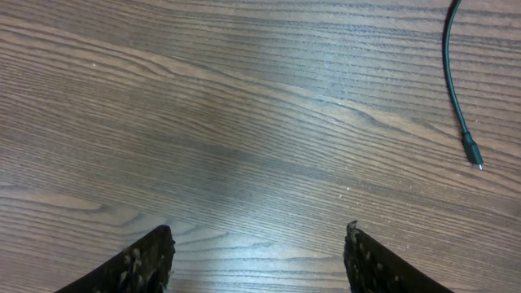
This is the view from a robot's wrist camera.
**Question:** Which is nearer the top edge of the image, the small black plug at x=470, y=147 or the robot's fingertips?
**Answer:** The small black plug at x=470, y=147

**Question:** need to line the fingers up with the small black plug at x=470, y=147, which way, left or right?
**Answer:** Right

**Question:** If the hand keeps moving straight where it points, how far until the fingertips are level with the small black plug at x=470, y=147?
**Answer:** 0.162 m

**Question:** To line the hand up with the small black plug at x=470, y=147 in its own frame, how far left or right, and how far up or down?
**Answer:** Right 0.208 m; down 0.042 m

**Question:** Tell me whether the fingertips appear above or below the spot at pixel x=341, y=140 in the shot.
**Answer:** Below

